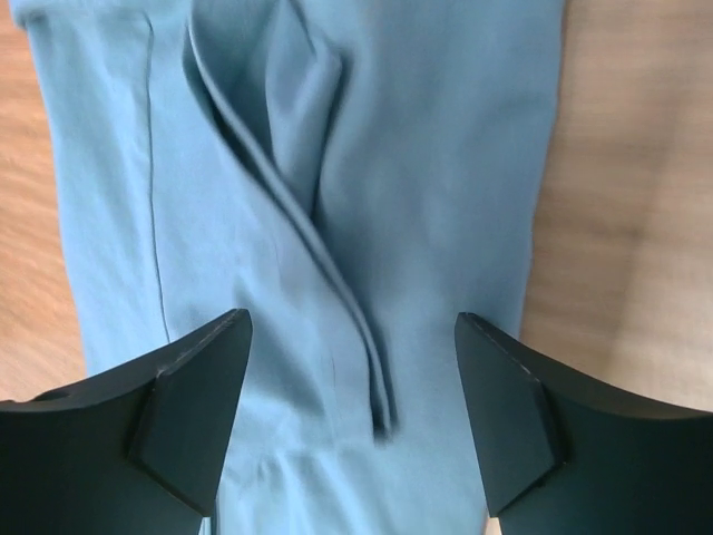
1. Can you measure the surface at (293,107) to the surface at (262,334)?
a. 0.10 meters
b. 0.02 meters
c. 0.05 meters
d. 0.01 meters
a. 0.10 meters
2. How far back from the lens is the surface at (666,76)?
a. 0.03 meters
b. 0.11 meters
c. 0.07 meters
d. 0.04 meters
b. 0.11 meters
3. Which is closest to the camera between the surface at (293,107) and the surface at (547,90)?
a. the surface at (547,90)
b. the surface at (293,107)
a. the surface at (547,90)
4. Work out how far the surface at (246,137) is from the camera's viewpoint.
a. 0.27 meters
b. 0.17 meters
b. 0.17 meters
